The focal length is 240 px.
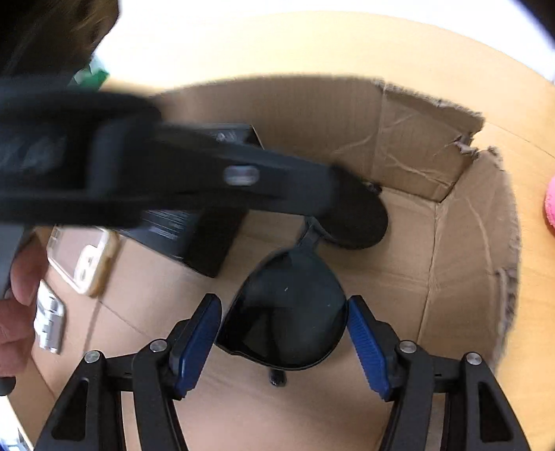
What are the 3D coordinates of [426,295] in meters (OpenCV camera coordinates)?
(0.098, 0.045, 0.133)

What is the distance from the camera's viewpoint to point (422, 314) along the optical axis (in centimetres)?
12.9

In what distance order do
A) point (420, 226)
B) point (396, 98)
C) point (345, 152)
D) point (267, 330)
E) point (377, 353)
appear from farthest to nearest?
1. point (345, 152)
2. point (420, 226)
3. point (396, 98)
4. point (267, 330)
5. point (377, 353)

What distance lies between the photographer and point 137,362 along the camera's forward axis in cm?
6.1

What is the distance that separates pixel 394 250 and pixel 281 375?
0.110 meters

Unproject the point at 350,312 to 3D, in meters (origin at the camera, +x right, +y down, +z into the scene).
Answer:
(0.034, 0.041, 0.105)

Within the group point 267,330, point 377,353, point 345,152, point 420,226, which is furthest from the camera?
point 345,152

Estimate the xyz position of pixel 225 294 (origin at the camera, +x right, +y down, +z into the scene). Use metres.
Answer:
(-0.036, 0.048, 0.161)

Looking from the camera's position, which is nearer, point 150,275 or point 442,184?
point 442,184

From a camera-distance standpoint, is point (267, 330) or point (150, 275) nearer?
point (267, 330)

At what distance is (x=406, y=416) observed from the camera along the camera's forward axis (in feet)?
0.132

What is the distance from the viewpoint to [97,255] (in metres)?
0.193

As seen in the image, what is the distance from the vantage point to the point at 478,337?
0.073 metres

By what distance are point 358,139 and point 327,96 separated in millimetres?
39

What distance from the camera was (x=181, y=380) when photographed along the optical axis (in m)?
0.062

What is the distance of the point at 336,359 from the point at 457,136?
0.162 meters

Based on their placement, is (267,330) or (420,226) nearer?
(267,330)

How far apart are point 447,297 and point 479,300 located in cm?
3.5

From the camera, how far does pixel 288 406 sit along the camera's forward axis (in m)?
0.122

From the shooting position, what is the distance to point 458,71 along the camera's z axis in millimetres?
231

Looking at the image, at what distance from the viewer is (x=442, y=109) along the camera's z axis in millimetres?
110

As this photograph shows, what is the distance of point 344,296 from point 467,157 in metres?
0.128
